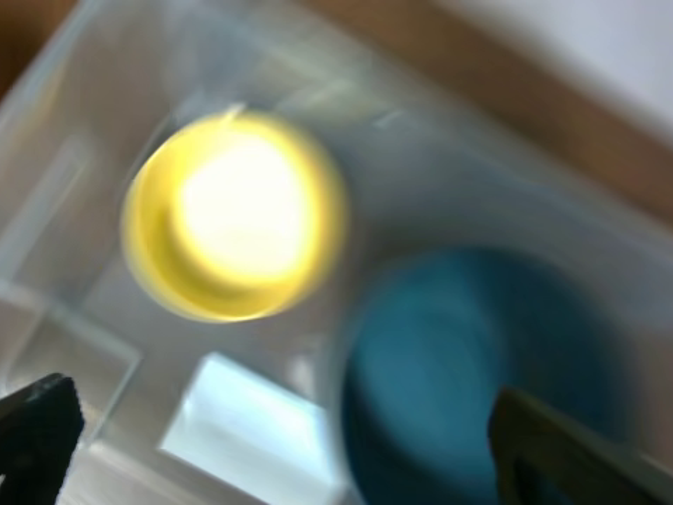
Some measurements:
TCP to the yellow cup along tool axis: 22.7 centimetres
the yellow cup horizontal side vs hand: left
